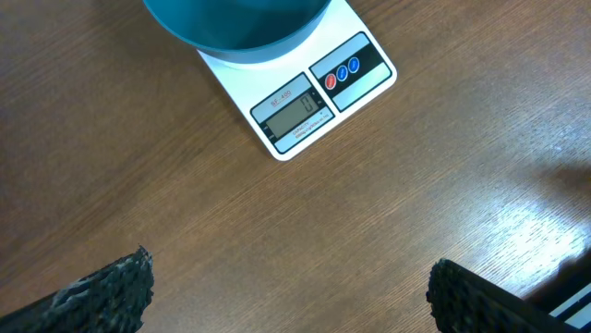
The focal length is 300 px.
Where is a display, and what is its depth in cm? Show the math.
Pixel: (302, 106)
Endpoints: (270, 130), (312, 100)
Span in pixels = √((312 − 270)² + (130 − 100)²) = 52 px
Physical span ≈ 5.2 cm
Distance = focal length × physical span / span in pixels = 300 × 5.2 / 52 = 30.0 cm
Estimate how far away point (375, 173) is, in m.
0.311
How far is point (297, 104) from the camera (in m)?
0.301
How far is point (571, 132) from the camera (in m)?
0.307
